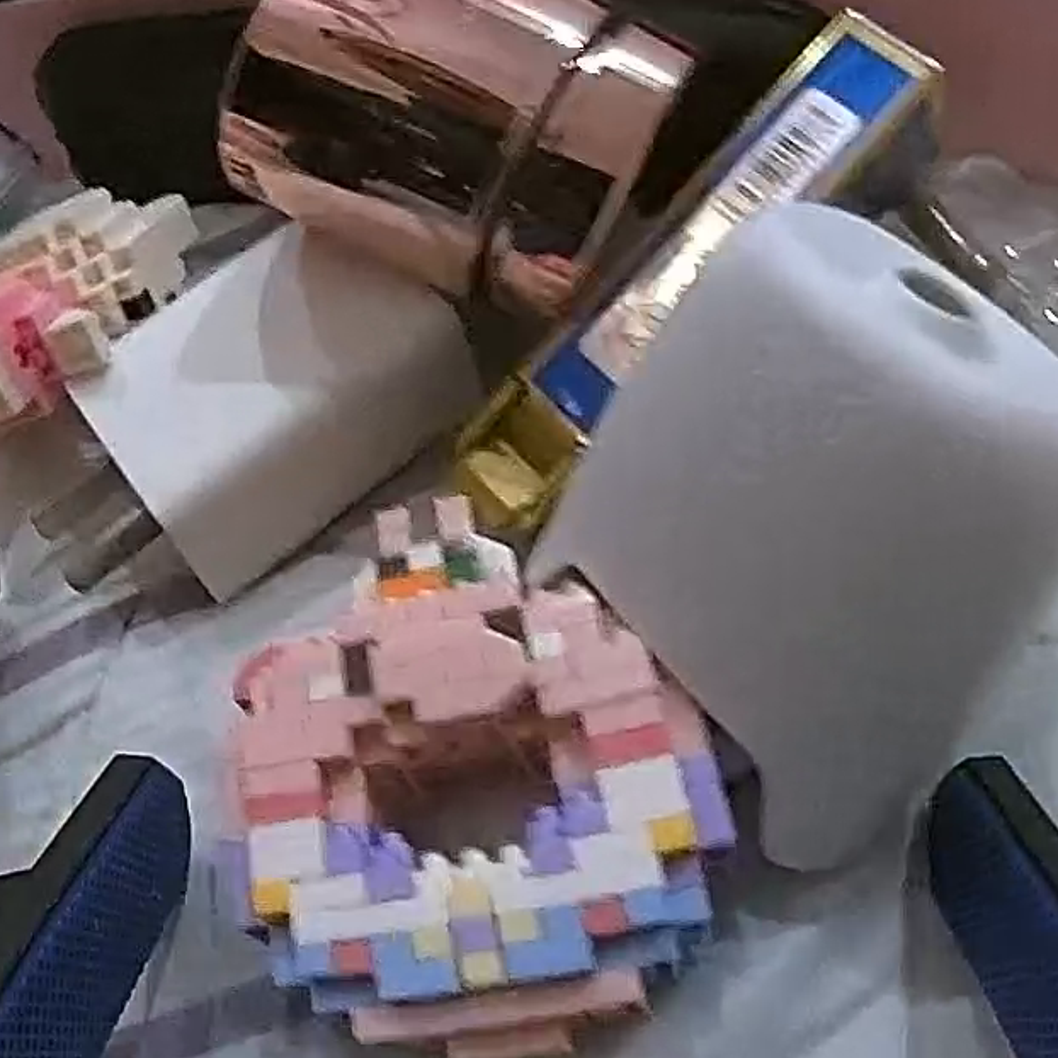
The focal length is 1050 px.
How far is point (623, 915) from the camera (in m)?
0.089
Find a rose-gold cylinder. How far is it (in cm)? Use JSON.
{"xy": [455, 128], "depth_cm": 12.0}
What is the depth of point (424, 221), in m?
0.127
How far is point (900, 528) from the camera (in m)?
0.087
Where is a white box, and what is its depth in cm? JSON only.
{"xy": [267, 400], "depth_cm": 13.4}
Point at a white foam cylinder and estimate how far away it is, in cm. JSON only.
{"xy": [846, 502], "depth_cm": 8.9}
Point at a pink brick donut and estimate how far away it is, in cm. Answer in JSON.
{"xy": [480, 825], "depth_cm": 10.3}
